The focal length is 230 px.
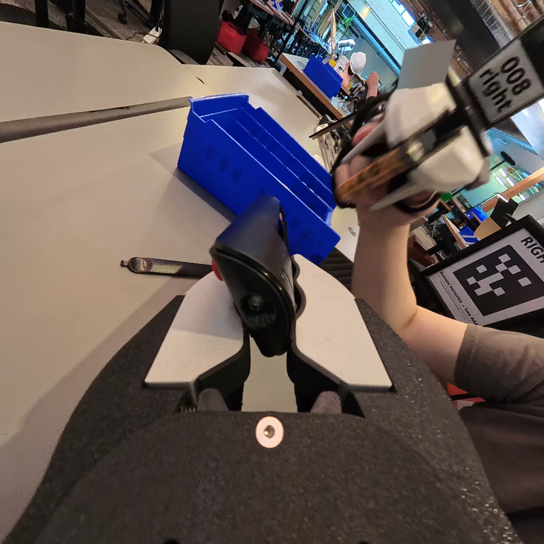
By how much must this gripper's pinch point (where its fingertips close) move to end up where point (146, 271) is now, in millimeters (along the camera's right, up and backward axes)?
(-134, -8, -101)

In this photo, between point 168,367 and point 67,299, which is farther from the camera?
point 67,299

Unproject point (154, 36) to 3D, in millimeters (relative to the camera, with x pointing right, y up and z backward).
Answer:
(-941, 1886, -1829)

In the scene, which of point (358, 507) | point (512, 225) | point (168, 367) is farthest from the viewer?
point (512, 225)

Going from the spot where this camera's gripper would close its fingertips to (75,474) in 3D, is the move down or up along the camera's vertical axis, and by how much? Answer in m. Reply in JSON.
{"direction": "down", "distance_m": 0.048}

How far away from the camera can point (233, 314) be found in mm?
85

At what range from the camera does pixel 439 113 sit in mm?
107

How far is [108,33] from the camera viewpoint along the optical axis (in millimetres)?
1809

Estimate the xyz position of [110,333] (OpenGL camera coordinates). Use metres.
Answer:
(-0.142, -0.054, -0.200)

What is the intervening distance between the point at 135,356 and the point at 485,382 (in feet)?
1.42

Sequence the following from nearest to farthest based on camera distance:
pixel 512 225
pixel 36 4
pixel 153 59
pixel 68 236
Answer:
pixel 68 236 < pixel 153 59 < pixel 512 225 < pixel 36 4

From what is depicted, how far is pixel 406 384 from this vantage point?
0.06 m

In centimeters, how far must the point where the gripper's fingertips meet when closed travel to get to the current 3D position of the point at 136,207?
22.9

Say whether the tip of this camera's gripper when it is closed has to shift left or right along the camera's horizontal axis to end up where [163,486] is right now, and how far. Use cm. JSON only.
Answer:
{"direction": "left", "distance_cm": 1.9}

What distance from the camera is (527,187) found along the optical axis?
4.69 metres

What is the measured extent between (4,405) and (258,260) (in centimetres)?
20.8

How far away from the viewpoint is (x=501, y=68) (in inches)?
6.34

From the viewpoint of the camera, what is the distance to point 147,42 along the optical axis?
1803 millimetres

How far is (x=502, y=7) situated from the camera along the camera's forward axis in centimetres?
362.5

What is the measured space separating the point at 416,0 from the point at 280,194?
7.00 m

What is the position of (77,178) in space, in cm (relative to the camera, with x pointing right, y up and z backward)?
(-22.0, 10.6, -25.7)

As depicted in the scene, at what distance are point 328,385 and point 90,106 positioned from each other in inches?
18.36

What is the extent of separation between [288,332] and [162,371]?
3.9cm

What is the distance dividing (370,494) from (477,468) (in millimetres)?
26

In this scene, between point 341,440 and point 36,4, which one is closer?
point 341,440

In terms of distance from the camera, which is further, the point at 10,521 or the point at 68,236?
the point at 68,236

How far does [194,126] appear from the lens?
313 millimetres
